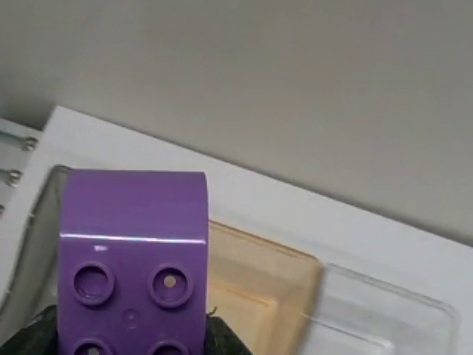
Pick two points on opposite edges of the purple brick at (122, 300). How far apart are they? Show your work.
Real size ≈ 3.1 cm
Edges: (58, 299), (204, 302)
Apparent size = sqrt((204 - 58)^2 + (302 - 299)^2) = 146 px
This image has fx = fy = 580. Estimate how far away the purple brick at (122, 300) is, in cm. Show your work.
Depth = focal length * real size / apparent size = 580 * 3.1 / 146 = 12.3 cm
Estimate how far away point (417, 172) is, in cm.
36.0
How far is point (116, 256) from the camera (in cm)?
12.3
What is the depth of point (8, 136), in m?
0.43
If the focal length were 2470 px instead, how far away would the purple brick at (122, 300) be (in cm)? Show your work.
Depth = focal length * real size / apparent size = 2470 * 3.1 / 146 = 52.4 cm
